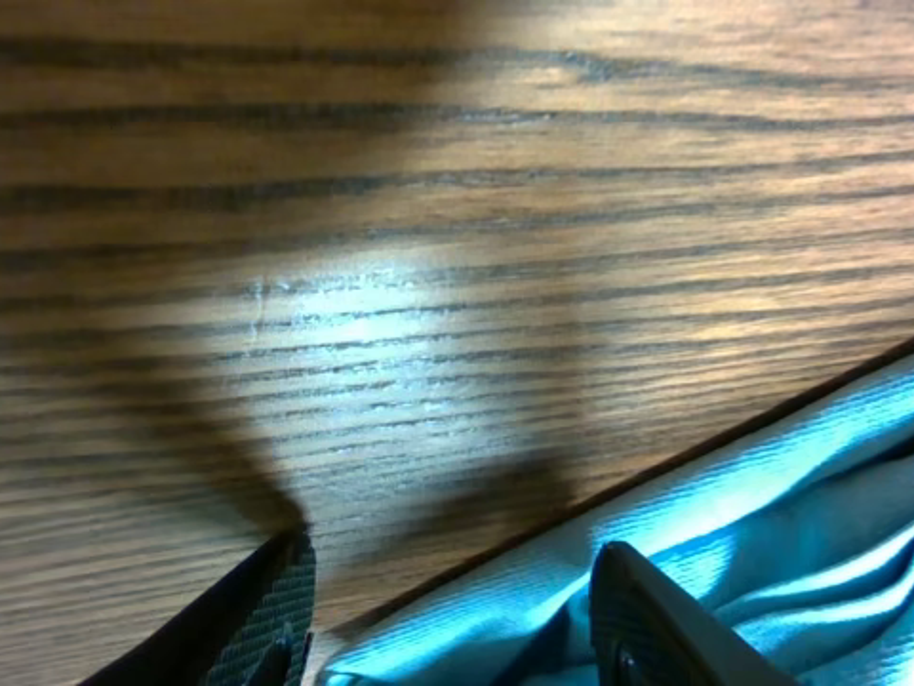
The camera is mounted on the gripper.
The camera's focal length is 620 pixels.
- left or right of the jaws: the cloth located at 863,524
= right
